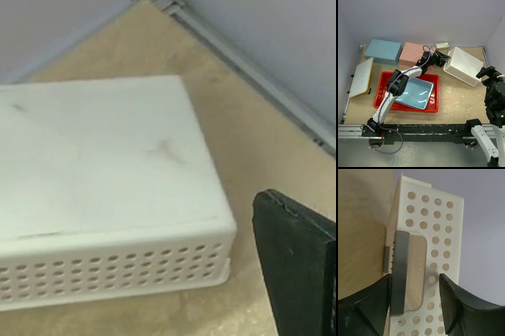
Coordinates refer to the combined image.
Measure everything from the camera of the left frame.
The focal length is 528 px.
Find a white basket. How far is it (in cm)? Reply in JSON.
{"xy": [67, 154], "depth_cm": 45.9}
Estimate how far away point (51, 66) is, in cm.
75.8
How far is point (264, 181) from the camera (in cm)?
53.2
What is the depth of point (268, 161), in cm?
54.4
